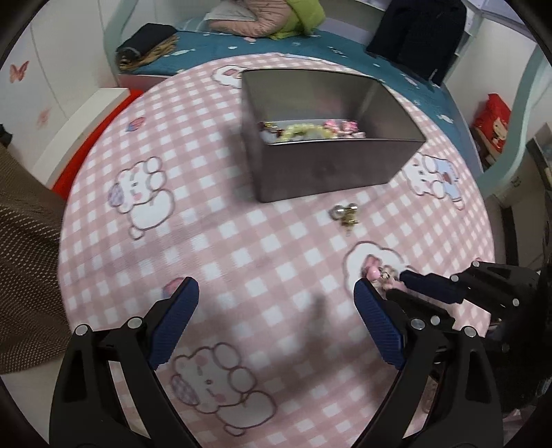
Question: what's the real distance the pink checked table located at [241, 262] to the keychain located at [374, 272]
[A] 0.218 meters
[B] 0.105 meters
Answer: [B] 0.105 meters

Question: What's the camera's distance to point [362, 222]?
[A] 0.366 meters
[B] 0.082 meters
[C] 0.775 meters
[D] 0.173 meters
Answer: [D] 0.173 meters

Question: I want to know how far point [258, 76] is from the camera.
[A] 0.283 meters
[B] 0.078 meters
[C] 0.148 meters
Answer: [C] 0.148 meters

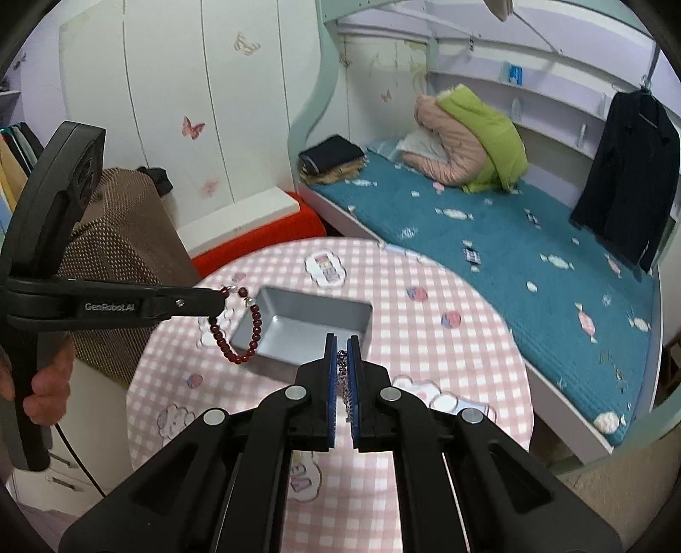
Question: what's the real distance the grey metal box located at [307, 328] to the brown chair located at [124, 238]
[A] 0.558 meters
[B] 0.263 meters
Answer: [A] 0.558 meters

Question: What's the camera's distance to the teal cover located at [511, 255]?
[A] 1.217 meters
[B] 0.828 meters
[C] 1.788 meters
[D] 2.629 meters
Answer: [B] 0.828 meters

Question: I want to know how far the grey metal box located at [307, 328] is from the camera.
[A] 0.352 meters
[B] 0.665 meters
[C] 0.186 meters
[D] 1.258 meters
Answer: [A] 0.352 meters

